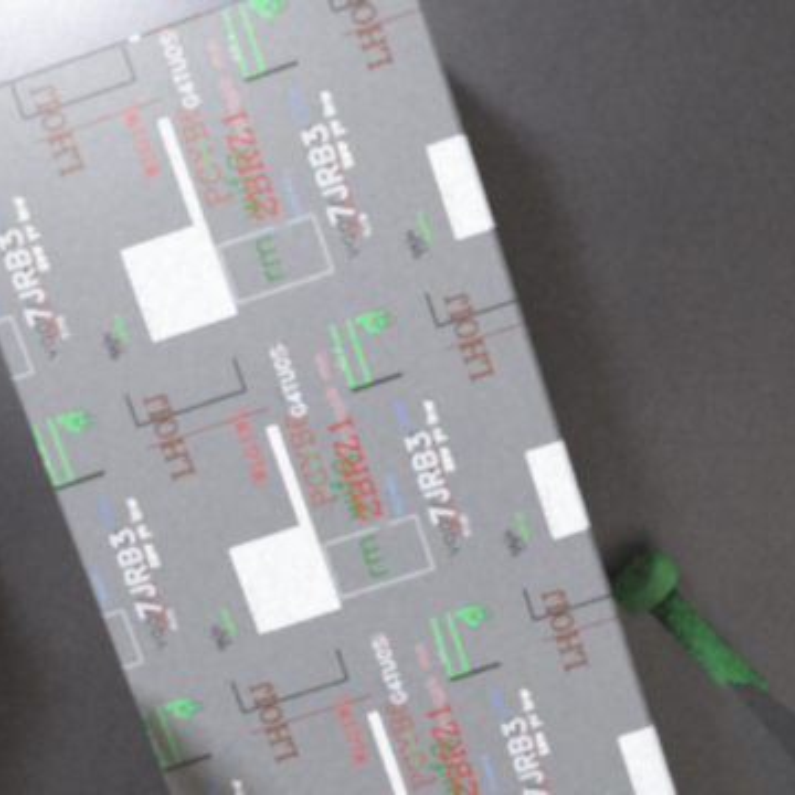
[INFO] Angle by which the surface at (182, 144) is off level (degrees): 0
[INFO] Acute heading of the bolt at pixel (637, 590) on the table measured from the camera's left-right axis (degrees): 45
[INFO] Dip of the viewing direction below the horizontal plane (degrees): 83
